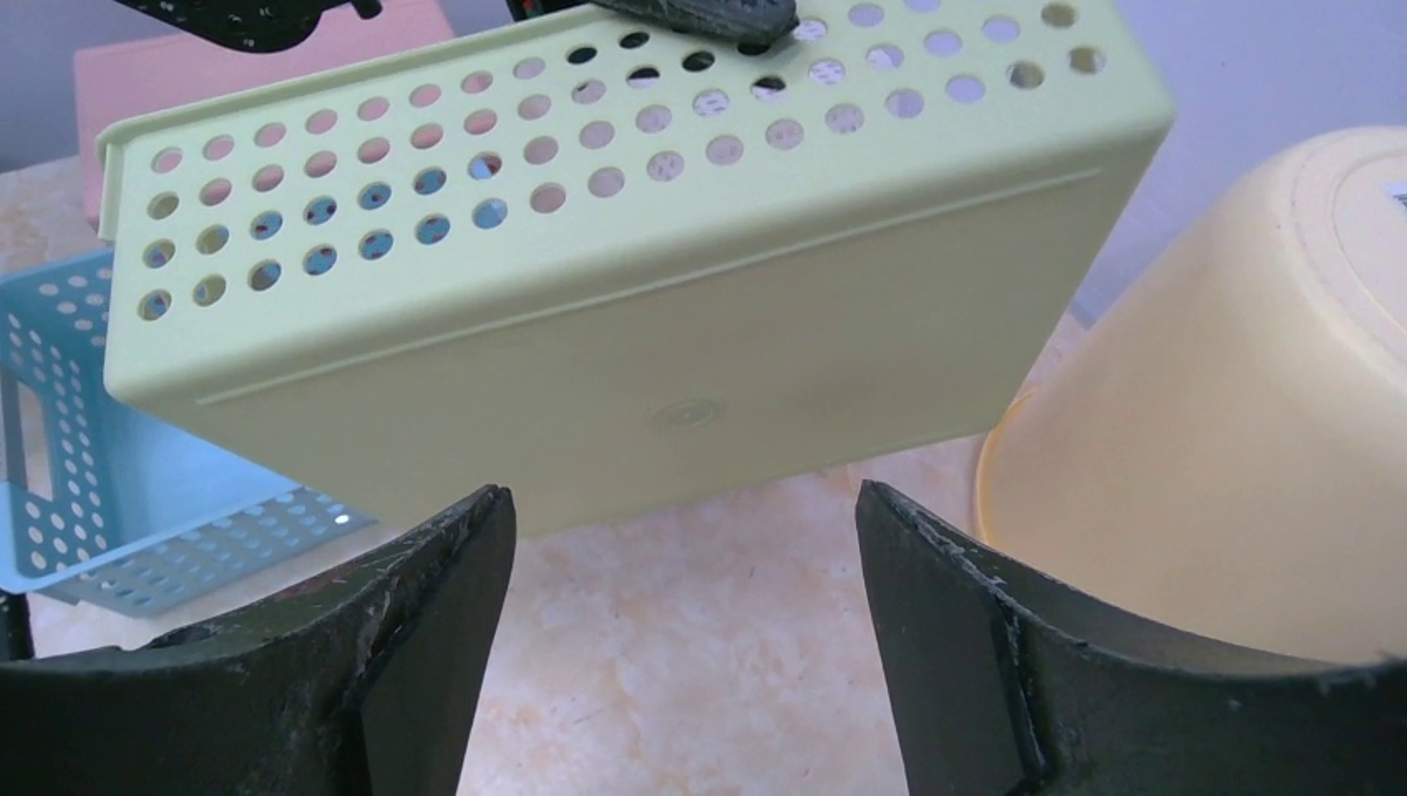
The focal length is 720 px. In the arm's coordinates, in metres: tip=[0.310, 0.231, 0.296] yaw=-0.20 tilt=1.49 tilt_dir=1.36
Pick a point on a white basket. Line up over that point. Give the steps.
White basket: at (735, 294)
Going straight down, the gripper lands at: (638, 749)
Offset right in the picture ≈ 0.012 m
Offset up in the picture ≈ 0.057 m
Picture right, in the arm's axes = (cos(yaw), sin(yaw)) = (cos(-0.20), sin(-0.20)) = (0.980, -0.199)
Picture up, in the arm's axes = (-sin(yaw), cos(yaw)) = (0.199, 0.980)
Move = offset right × picture right + offset up × picture up = 0.012 × (0.980, -0.199) + 0.057 × (0.199, 0.980) = (0.023, 0.053) m
Goal = tip + move = (0.310, 0.231) + (0.023, 0.053) = (0.333, 0.284) m
Distance to move = √(0.023² + 0.053²) = 0.058 m
Lined up before the move (within 0.02 m)? 0.058 ≥ 0.02, so no
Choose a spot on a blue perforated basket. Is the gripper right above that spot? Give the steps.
Blue perforated basket: at (110, 504)
Going straight down, the gripper lands at: (638, 749)
Offset right in the picture ≈ -0.318 m
Offset up in the picture ≈ 0.126 m
Picture right, in the arm's axes = (cos(yaw), sin(yaw)) = (cos(-0.20), sin(-0.20)) = (0.980, -0.199)
Picture up, in the arm's axes = (-sin(yaw), cos(yaw)) = (0.199, 0.980)
Move = offset right × picture right + offset up × picture up = -0.318 × (0.980, -0.199) + 0.126 × (0.199, 0.980) = (-0.287, 0.187) m
Goal = tip + move = (0.310, 0.231) + (-0.287, 0.187) = (0.023, 0.418) m
Distance to move = √((-0.287)² + 0.187²) = 0.343 m
Lined up (within 0.02 m)? 0.343 ≥ 0.02, so no
